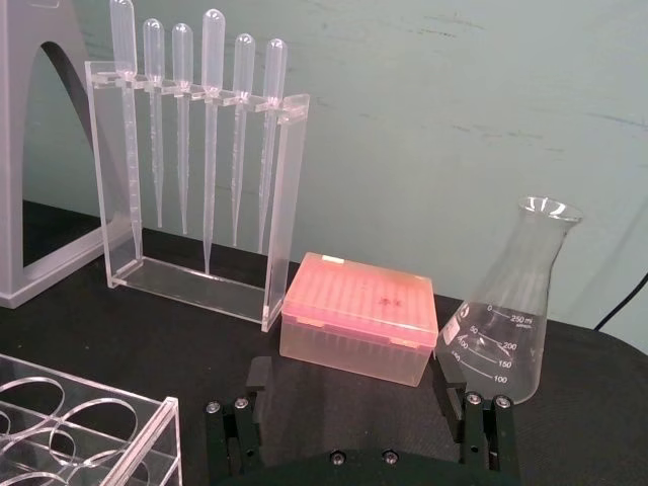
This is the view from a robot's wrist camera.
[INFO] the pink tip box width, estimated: 11.5 cm
